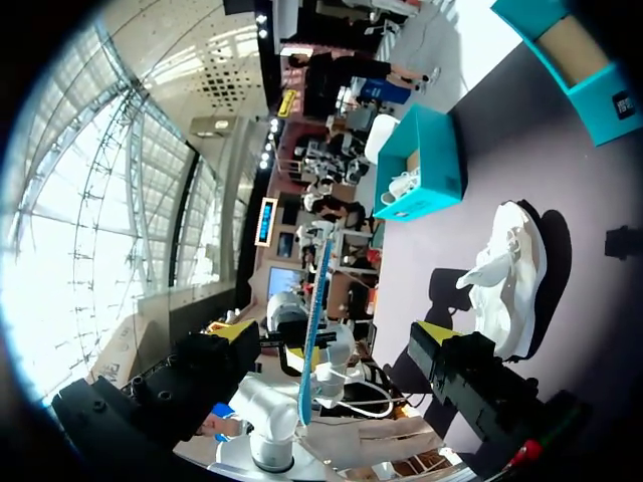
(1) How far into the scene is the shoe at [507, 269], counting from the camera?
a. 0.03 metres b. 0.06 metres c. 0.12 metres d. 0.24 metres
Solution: d. 0.24 metres
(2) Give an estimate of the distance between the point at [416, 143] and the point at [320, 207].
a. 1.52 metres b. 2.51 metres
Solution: b. 2.51 metres
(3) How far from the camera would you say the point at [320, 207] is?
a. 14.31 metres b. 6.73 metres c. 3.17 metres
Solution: c. 3.17 metres
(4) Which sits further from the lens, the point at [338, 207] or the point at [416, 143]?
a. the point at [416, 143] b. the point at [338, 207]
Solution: b. the point at [338, 207]
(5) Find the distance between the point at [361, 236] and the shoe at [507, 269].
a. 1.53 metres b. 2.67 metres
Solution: b. 2.67 metres
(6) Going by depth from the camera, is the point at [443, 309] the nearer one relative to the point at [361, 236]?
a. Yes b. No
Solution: a. Yes
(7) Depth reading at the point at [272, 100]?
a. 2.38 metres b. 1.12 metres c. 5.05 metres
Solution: c. 5.05 metres
